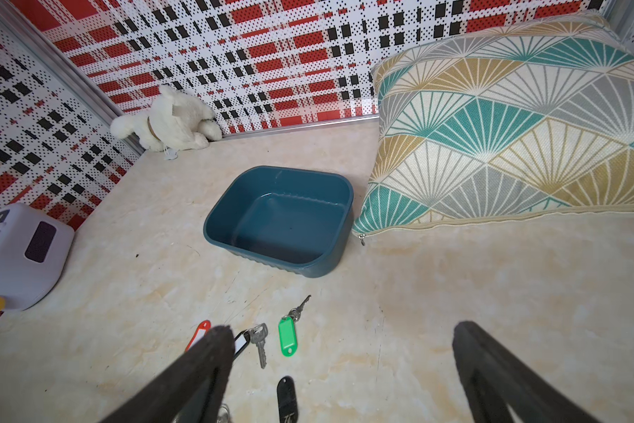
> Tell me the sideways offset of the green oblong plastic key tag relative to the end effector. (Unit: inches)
3.2 in to the left
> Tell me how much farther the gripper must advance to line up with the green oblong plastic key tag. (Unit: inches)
6.6 in
